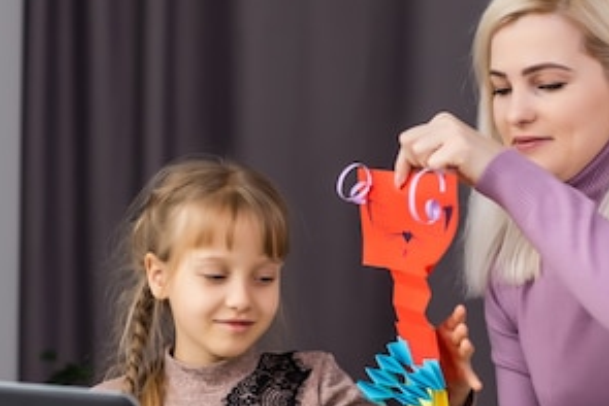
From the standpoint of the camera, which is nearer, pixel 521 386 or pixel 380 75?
pixel 521 386

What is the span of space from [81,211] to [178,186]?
81 cm

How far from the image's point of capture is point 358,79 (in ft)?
8.96

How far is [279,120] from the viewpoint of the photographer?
2.76 meters

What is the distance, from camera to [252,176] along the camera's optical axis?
2079 mm

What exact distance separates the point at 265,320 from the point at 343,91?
35.3 inches

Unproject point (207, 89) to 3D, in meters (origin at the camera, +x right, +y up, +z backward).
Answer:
(-0.18, 0.22, -2.80)

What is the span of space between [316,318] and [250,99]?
43 centimetres

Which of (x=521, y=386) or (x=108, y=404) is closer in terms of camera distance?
(x=108, y=404)

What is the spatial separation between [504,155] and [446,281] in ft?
3.74

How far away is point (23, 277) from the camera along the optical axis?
2813 millimetres

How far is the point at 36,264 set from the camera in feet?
9.12

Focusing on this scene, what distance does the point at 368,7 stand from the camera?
2732 millimetres

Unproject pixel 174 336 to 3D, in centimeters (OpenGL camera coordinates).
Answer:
(-19, -20, -218)

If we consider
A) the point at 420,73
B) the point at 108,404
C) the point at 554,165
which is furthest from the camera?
the point at 420,73

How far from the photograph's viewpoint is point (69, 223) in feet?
9.14

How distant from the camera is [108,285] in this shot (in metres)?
2.79

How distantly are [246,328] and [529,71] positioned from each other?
0.49 meters

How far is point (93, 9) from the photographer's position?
281cm

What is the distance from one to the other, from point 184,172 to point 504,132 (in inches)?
18.5

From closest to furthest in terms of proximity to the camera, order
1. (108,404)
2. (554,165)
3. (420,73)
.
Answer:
(108,404) → (554,165) → (420,73)

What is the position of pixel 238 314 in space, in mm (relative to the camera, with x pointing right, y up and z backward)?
(-86, -145, -1905)

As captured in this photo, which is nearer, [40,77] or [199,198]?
[199,198]
